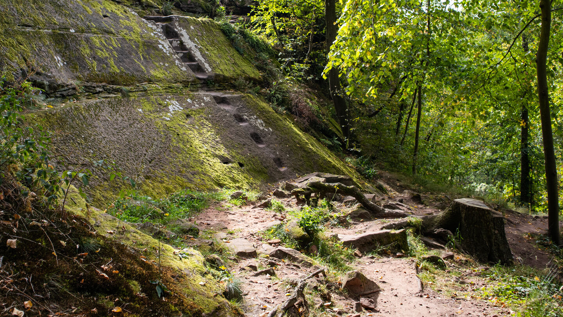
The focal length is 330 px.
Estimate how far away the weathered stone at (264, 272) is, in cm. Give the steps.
Edges: (251, 274), (275, 273)
True span ≈ 25.5 cm
Span in the image = √((275 - 251)² + (274 - 273)²) = 24 px
Depth = focal length · true span / span in the image = 330 · 25.5 / 24 = 350.6 cm
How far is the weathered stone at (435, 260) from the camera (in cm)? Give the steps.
Edges: (422, 256), (445, 266)
True span ≈ 38.5 cm
Span in the image = √((445 - 422)² + (266 - 256)²) = 25 px
Depth = focal length · true span / span in the image = 330 · 38.5 / 25 = 508.2 cm
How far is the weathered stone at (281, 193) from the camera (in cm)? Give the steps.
Edges: (273, 190), (288, 196)
True span ≈ 32.6 cm
Span in the image = √((288 - 273)² + (196 - 190)²) = 16 px
Depth = focal length · true span / span in the image = 330 · 32.6 / 16 = 672.4 cm
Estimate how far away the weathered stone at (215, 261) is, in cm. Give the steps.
Edges: (207, 255), (222, 266)
True span ≈ 18.6 cm
Span in the image = √((222 - 207)² + (266 - 255)²) = 19 px
Depth = focal length · true span / span in the image = 330 · 18.6 / 19 = 323.1 cm
